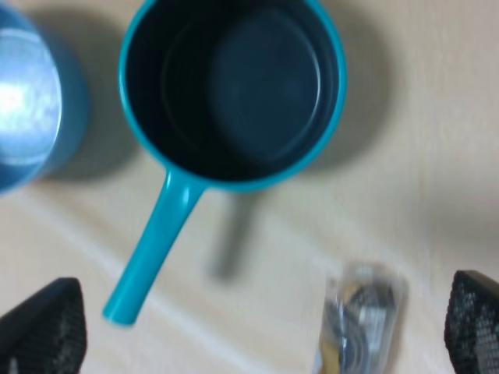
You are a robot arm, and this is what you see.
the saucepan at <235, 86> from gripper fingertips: 19.8 cm
